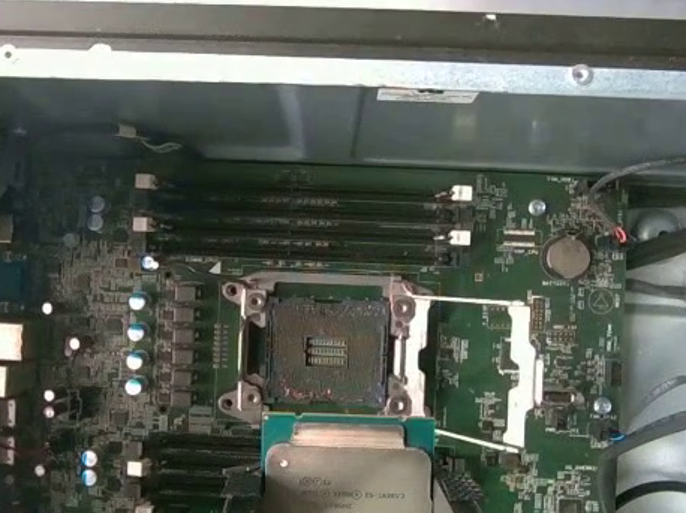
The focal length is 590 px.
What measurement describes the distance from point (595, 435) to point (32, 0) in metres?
0.290

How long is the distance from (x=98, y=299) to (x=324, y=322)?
0.372ft

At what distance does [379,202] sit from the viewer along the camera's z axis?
291 millimetres

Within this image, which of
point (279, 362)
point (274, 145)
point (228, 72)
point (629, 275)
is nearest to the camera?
point (228, 72)

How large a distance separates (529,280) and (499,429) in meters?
0.075

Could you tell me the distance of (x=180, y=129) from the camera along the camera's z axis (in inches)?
9.78

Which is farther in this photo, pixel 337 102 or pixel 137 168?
pixel 137 168

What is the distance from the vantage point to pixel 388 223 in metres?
0.290

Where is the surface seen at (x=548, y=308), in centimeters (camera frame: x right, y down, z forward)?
(10.0, 2.6, 29.3)

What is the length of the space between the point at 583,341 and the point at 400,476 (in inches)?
7.03

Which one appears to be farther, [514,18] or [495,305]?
[495,305]

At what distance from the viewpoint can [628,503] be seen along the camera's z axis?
300 millimetres

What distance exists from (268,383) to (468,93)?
0.169 m

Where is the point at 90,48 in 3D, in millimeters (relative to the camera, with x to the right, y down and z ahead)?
(-62, -51, 142)

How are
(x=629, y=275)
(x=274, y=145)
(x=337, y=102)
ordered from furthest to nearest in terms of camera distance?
(x=629, y=275)
(x=274, y=145)
(x=337, y=102)

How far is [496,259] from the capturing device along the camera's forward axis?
0.962ft

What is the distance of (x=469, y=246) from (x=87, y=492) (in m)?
0.223

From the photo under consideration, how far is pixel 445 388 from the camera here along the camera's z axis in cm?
29.1

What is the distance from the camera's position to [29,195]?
0.290 metres

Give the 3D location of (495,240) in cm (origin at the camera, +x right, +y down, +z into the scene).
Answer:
(7.4, -0.8, 29.4)

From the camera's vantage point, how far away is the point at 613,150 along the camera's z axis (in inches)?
9.58

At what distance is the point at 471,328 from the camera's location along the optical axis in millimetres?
292

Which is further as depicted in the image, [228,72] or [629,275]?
[629,275]
